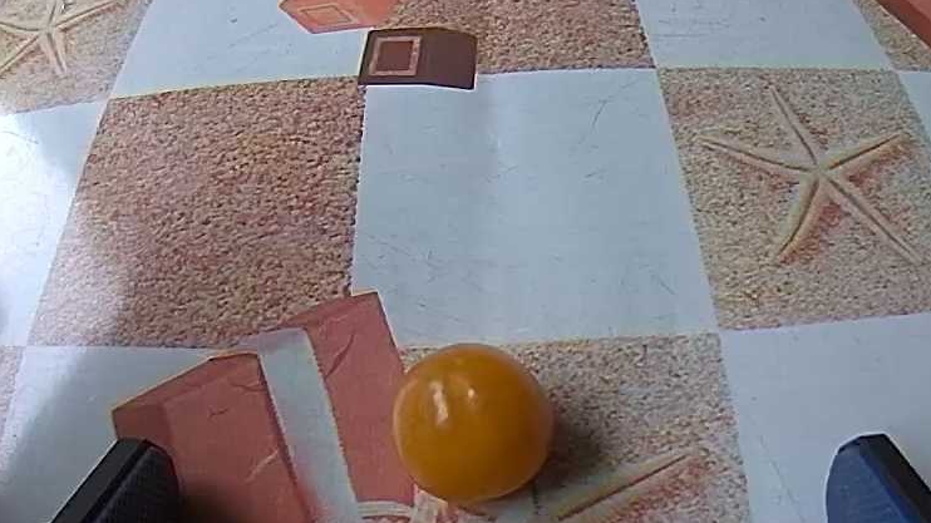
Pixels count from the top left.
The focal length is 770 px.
Please report the distance between the lens and the small orange fruit seen at x=472, y=415.
a: 10 cm
b: 5 cm
a
Tell me the width of the small orange fruit seen at x=472, y=415 in the real world.
a: 8 cm
b: 4 cm
c: 2 cm
c
